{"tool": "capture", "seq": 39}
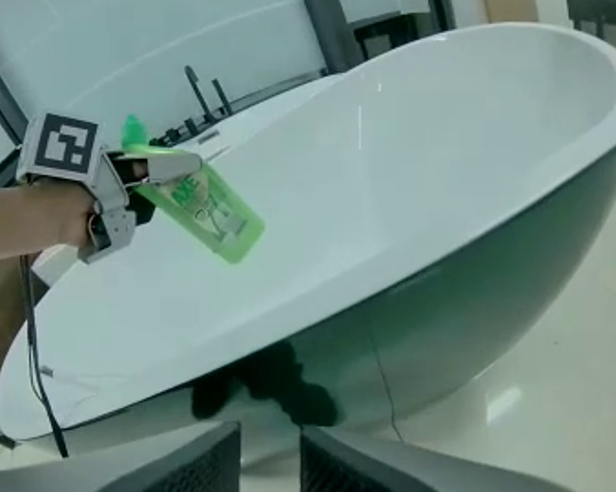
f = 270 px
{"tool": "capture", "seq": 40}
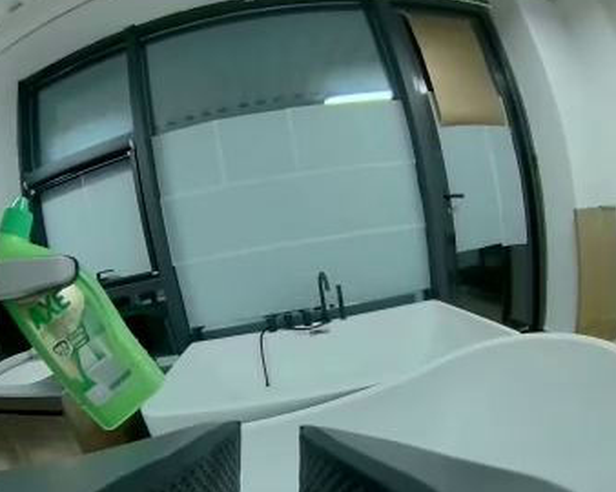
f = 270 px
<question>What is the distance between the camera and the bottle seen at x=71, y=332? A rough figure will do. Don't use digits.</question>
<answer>Seventeen centimetres</answer>
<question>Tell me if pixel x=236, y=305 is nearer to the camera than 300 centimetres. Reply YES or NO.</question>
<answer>YES</answer>
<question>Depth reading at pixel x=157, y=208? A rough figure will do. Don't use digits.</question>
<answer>One hundred thirty-nine centimetres</answer>
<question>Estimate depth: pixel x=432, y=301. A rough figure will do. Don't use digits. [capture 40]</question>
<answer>One hundred fifty centimetres</answer>
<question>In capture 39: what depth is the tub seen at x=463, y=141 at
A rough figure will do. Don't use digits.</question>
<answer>Fifty-nine centimetres</answer>
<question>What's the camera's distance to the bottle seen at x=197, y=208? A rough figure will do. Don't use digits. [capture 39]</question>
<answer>Thirty-four centimetres</answer>
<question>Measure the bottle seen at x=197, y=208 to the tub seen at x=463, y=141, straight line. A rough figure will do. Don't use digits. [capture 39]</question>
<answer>Fifty-eight centimetres</answer>
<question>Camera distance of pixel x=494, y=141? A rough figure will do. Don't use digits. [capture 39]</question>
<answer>Fifty-two centimetres</answer>
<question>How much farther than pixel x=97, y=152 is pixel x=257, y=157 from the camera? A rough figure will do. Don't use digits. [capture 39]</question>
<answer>Forty-six centimetres</answer>
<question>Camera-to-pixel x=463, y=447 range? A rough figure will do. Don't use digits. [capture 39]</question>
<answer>Forty-six centimetres</answer>
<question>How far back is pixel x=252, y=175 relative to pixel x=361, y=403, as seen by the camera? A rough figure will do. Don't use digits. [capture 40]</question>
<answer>Eighty centimetres</answer>
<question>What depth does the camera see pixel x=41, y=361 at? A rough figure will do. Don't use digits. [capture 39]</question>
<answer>Thirty-eight centimetres</answer>
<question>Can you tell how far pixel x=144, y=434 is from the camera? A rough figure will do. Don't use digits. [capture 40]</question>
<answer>Eighty-two centimetres</answer>
